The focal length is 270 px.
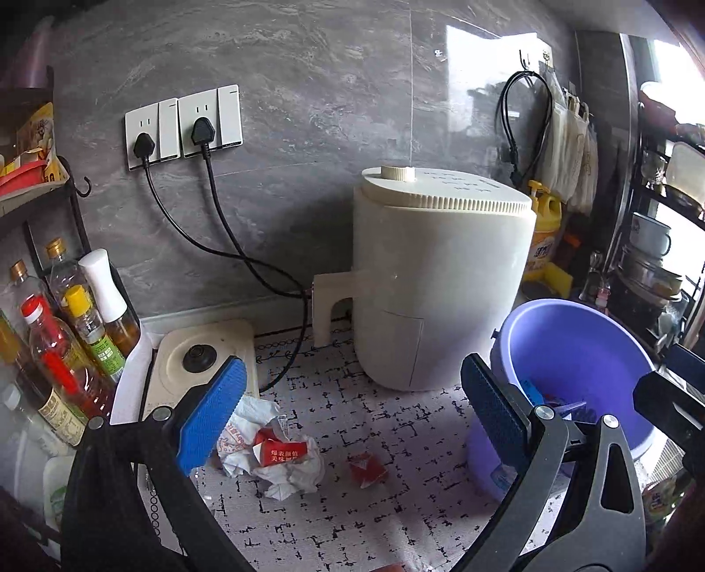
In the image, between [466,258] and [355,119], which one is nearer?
[466,258]

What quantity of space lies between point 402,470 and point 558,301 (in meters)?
0.249

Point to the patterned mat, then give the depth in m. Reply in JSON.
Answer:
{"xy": [353, 423], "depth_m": 0.299}

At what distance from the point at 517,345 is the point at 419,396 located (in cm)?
15.3

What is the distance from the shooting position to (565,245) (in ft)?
1.877

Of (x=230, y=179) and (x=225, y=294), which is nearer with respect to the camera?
(x=230, y=179)

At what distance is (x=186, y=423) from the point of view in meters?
0.064

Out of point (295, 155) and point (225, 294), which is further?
point (225, 294)

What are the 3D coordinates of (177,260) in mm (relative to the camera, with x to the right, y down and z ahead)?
(-271, -33, 359)

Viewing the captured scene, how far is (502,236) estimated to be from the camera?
22.1 centimetres

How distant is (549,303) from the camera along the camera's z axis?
0.746ft

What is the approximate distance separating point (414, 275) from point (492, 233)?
8.3cm

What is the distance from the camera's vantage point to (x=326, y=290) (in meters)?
0.338

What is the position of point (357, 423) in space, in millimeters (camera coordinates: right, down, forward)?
(7, 172, 299)

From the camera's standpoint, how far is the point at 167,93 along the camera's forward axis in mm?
234

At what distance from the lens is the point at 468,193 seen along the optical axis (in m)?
0.229

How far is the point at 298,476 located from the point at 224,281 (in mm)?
310

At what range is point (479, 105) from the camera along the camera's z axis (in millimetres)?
383
